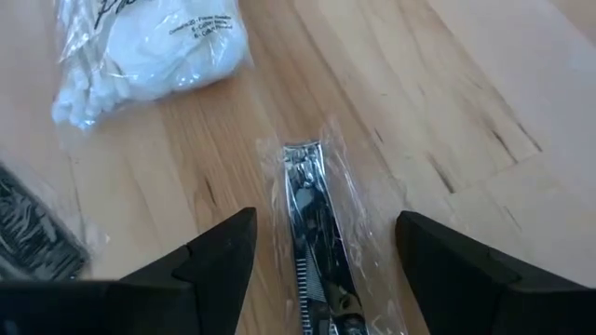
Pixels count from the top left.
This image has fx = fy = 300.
sideways offset the white packet vs gripper
(A) left: 6.5 cm
(B) right: 6.5 cm
Answer: (A)
How far vertically does the white packet sit from the gripper's forward line, in the gripper's own frame?
(A) down: 5.7 cm
(B) up: 5.7 cm
Answer: (B)
How far must I push the gripper forward so the fingertips line up with the white packet?
(A) 14.6 cm
(B) 2.1 cm
(C) 4.1 cm
(D) 7.7 cm
Answer: (B)
Find the distance between the wrapped nail clipper and the camera.
(A) 4.9 cm
(B) 9.4 cm
Answer: (B)
